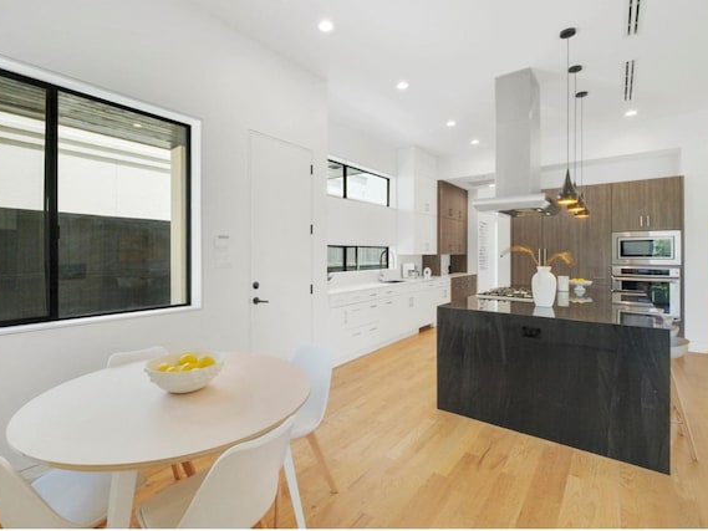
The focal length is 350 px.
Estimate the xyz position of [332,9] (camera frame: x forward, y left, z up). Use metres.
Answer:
(2.58, 0.16, 1.89)

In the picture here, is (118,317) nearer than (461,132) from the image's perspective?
Yes

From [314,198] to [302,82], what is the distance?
43.7 inches

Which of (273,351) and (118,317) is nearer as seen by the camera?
(118,317)

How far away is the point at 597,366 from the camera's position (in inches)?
91.1

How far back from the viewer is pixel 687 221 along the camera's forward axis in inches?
185

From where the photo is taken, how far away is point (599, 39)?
3.03 m

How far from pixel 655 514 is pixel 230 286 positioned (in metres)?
2.84

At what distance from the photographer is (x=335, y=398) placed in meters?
3.16

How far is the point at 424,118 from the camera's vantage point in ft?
15.4

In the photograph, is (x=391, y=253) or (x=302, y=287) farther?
(x=391, y=253)

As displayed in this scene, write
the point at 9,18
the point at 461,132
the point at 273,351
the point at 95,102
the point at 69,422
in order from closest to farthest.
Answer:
the point at 69,422
the point at 9,18
the point at 95,102
the point at 273,351
the point at 461,132

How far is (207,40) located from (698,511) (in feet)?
13.5

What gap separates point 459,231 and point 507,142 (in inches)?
153

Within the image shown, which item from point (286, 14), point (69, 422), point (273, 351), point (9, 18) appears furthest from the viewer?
point (273, 351)

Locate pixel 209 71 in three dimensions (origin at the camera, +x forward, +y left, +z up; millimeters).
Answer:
(2626, 1101, 1474)

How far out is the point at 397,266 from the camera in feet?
19.9

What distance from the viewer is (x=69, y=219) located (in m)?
2.04

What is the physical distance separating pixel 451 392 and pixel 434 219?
4.10m

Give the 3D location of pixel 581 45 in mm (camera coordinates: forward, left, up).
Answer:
(3111, -1948, 1894)

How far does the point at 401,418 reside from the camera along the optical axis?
9.14 feet

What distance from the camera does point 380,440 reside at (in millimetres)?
2446

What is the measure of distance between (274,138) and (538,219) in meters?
4.47
